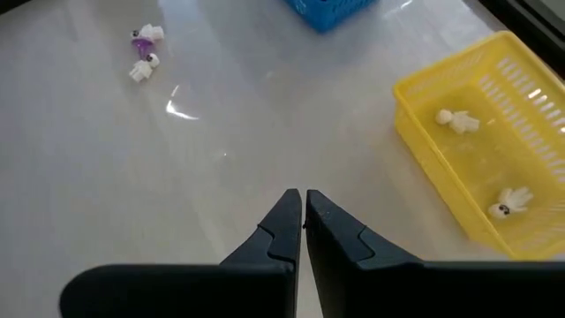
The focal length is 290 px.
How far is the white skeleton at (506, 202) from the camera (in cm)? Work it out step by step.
Actual size ≈ 3.7 cm
Endpoints: (488, 209), (531, 194)
Size in pixels = √((531 - 488)² + (209 - 194)²) = 46 px
Depth = focal length × actual size / size in pixels = 290 × 3.7 / 46 = 23.3 cm
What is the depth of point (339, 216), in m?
0.083
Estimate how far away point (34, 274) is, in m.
0.259
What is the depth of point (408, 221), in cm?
24.9
